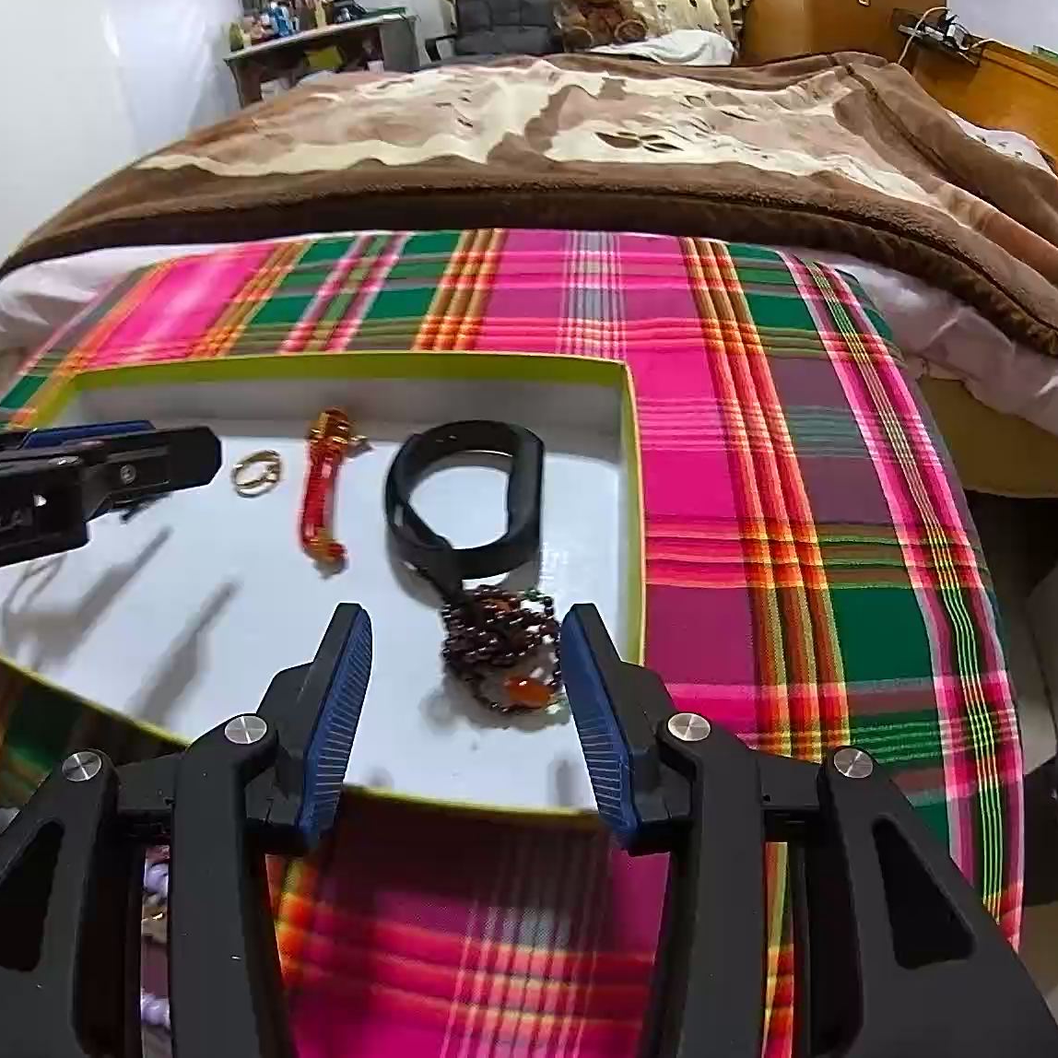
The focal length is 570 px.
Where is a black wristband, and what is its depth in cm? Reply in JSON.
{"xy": [427, 552], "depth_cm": 17.0}
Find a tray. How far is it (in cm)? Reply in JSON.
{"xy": [176, 615], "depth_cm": 17.9}
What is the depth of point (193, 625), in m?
0.18
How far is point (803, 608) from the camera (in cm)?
15.4
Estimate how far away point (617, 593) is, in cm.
16.8
